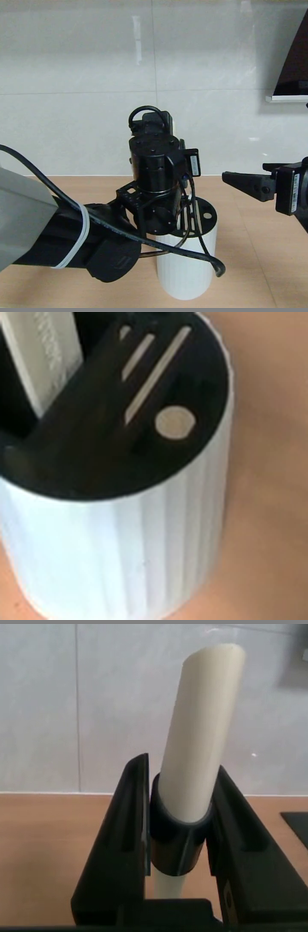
Prompt: Guess how far the white ribbed holder seen at (120,532) is from the lens. (in m)
Response: 0.358

Prompt: Guess how far the spot at (54,560) is from the lens. (in m)
Response: 0.389

Prompt: Guess how far the spot at (87,321) is from the lens. (in m)
Response: 0.386

